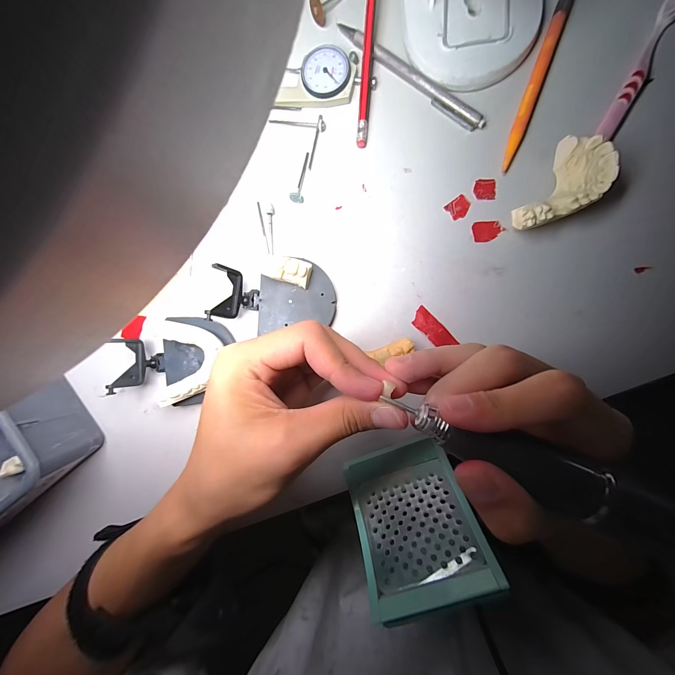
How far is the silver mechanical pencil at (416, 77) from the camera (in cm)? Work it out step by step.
Edge pixels: (337, 26), (483, 128)
Actual span across the view: about 13.6 cm
Span in the image = sqrt((483 - 337)^2 + (128 - 26)^2) = 178 px
Focal length: about 280 px
Depth = focal length * actual span / span in the image = 280 * 13.6 / 178 = 21.4 cm
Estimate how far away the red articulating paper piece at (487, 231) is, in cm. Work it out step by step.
Edge pixels: (471, 232), (504, 230)
Actual span across the view: about 2.5 cm
Span in the image = sqrt((504 - 471)^2 + (232 - 230)^2) = 33 px
Depth = focal length * actual span / span in the image = 280 * 2.5 / 33 = 21.2 cm
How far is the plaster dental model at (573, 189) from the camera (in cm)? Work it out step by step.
Edge pixels: (596, 134), (530, 229)
Actual span across the view: about 7.9 cm
Span in the image = sqrt((596 - 530)^2 + (229 - 134)^2) = 116 px
Depth = focal length * actual span / span in the image = 280 * 7.9 / 116 = 19.1 cm
